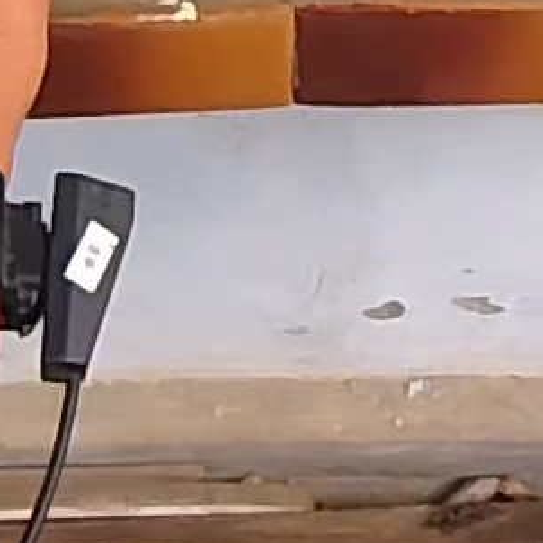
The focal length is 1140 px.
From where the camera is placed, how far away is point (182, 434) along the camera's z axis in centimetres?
111.4

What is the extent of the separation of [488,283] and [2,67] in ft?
1.893

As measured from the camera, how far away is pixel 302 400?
110.8 cm

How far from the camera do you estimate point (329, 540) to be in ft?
3.902

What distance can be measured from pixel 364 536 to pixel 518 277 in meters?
0.413

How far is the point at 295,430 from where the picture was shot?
112.7cm

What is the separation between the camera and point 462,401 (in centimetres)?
112.3

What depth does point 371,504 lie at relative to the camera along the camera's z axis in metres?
1.292

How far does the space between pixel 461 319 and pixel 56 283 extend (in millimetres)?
625

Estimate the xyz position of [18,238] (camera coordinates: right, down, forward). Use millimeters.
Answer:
(-87, -11, 391)

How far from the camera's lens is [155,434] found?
43.92 inches

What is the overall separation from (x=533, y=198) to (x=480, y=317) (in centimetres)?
20.2

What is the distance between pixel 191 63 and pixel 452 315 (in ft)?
1.829

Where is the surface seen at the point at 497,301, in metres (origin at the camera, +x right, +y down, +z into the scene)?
(0.182, 0.025, 0.922)

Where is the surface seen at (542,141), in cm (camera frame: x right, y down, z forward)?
(16.4, -7.8, 69.9)

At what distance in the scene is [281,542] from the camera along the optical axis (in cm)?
119.6

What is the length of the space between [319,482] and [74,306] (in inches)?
37.14

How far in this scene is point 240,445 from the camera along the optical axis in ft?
3.697
